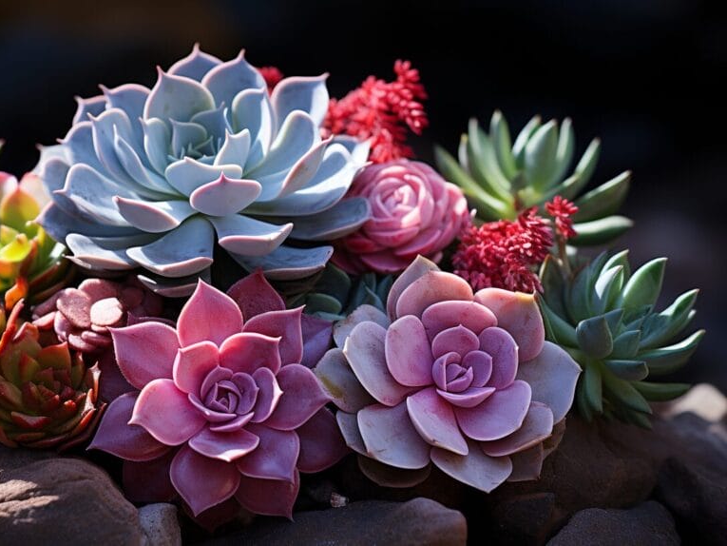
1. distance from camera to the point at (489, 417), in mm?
616 millimetres
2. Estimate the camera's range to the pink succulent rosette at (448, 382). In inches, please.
24.4 inches
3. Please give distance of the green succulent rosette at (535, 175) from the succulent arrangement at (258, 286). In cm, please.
18.1 centimetres
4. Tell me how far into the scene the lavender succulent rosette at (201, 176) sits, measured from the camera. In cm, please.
64.5 centimetres
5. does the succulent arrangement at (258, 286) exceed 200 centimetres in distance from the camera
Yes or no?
no
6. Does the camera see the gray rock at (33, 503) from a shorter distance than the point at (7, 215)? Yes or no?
yes
